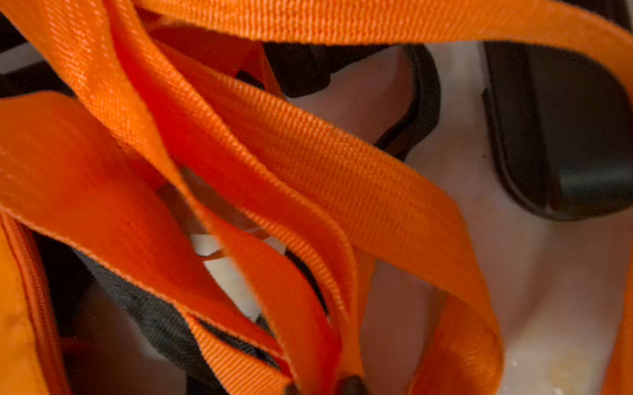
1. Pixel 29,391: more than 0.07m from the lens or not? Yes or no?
Yes.
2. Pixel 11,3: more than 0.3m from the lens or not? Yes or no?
No.
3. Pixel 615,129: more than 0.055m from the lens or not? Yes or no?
Yes.
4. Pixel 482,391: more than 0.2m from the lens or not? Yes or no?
No.
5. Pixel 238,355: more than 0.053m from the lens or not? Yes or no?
Yes.
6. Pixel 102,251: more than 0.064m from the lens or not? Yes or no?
Yes.
